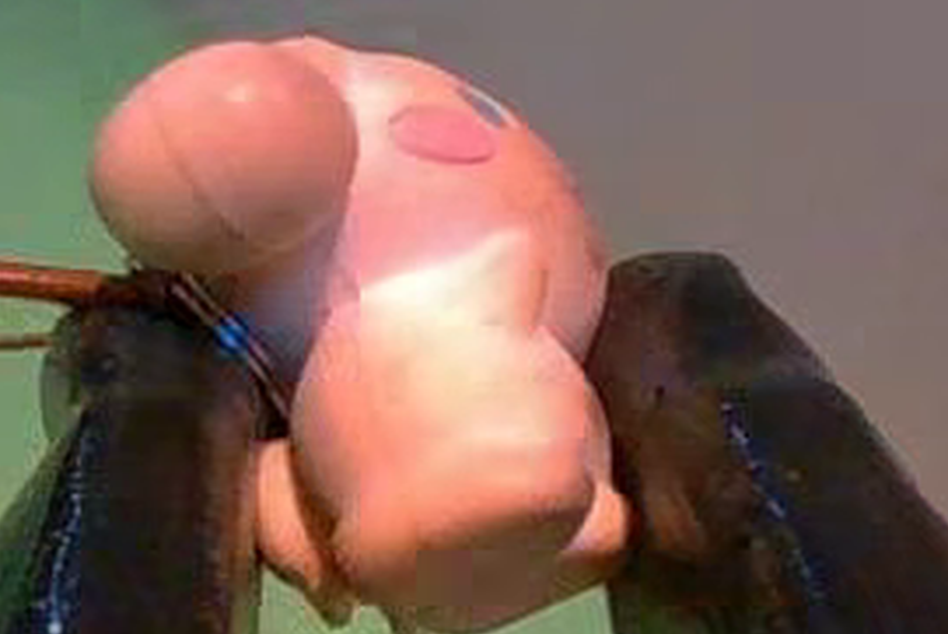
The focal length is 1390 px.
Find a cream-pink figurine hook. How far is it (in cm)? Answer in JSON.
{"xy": [411, 250], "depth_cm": 9.0}
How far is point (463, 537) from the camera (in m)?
0.08
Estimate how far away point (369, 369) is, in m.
0.09
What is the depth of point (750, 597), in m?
0.07
